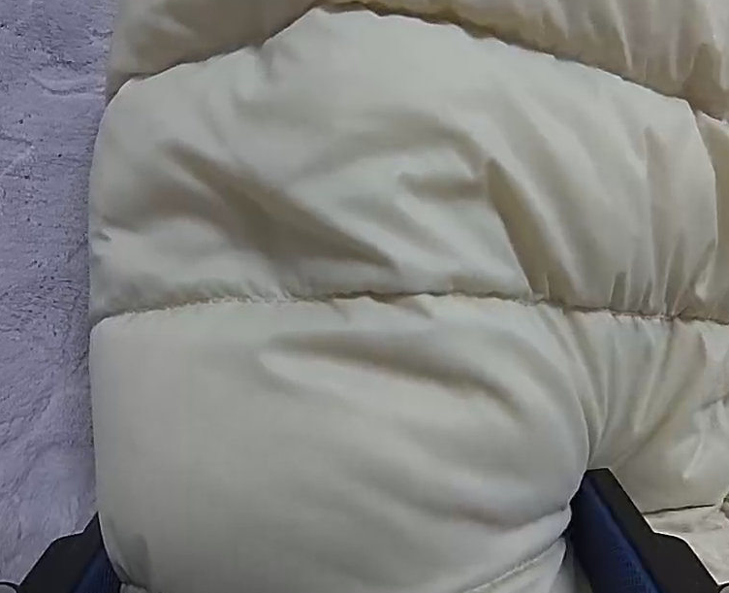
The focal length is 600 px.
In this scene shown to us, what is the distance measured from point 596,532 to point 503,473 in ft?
0.105

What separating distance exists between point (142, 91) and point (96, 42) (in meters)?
0.093

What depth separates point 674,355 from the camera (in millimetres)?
110

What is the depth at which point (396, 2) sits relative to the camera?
0.083 m

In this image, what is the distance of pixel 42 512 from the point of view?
124mm

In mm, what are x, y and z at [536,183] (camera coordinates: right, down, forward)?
(25, -16, 83)

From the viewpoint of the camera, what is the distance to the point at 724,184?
0.103m

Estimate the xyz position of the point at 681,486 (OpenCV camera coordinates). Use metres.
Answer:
(0.071, 0.042, 0.115)

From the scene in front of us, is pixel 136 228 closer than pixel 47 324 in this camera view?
Yes

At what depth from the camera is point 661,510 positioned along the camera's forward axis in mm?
117

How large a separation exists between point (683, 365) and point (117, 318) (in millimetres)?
108

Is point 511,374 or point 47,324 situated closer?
point 511,374

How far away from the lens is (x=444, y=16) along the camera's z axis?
0.283 feet

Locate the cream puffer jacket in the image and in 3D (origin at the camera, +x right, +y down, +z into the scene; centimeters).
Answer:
(458, 233), at (1.3, -0.9, 8.1)

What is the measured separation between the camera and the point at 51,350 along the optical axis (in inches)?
5.28

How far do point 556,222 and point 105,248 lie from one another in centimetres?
7.1

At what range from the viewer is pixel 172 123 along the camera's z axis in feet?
0.276

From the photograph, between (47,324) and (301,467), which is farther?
(47,324)
